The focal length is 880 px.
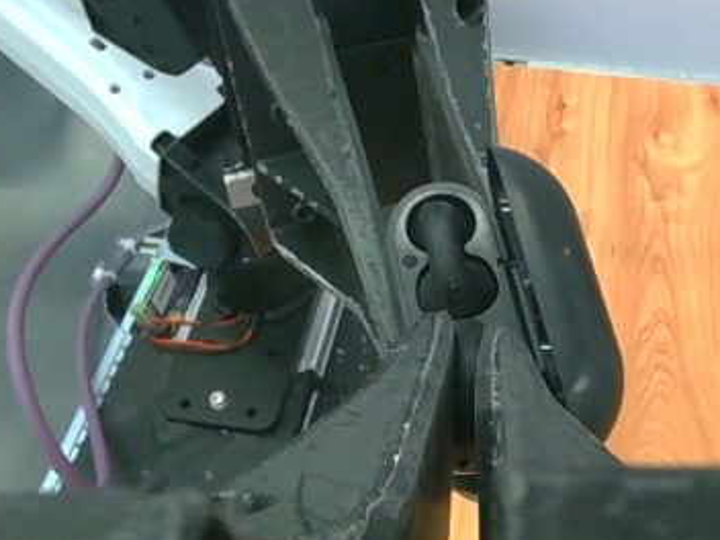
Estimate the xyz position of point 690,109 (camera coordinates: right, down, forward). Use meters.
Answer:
(0.253, -0.123, 0.640)

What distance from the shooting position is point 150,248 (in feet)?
2.03

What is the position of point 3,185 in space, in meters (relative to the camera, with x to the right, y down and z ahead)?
(-0.250, -0.062, 0.671)

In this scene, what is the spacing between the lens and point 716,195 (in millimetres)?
586

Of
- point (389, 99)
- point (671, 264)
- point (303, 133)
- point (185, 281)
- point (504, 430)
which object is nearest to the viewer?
point (504, 430)

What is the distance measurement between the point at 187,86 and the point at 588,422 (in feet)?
1.21

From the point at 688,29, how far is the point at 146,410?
50.3 centimetres

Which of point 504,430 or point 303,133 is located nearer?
point 504,430

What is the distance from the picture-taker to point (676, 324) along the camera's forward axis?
531mm

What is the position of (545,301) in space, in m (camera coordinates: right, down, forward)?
(0.033, 0.006, 0.153)

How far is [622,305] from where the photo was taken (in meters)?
0.54

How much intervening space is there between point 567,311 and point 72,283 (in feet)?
1.67

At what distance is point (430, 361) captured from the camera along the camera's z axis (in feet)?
0.39

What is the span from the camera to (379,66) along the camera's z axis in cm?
23.7

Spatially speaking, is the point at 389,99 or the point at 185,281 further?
the point at 185,281

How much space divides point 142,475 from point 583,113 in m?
0.39

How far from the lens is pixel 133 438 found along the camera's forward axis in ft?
1.74

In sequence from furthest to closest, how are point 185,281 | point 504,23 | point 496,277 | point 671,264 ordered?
point 504,23
point 185,281
point 671,264
point 496,277

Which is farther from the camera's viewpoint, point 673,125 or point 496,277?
point 673,125

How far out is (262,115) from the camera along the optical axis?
23.5 centimetres

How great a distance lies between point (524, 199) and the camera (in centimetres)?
16.2

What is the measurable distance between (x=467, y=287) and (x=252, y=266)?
341 mm

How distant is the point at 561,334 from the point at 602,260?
17.19 inches
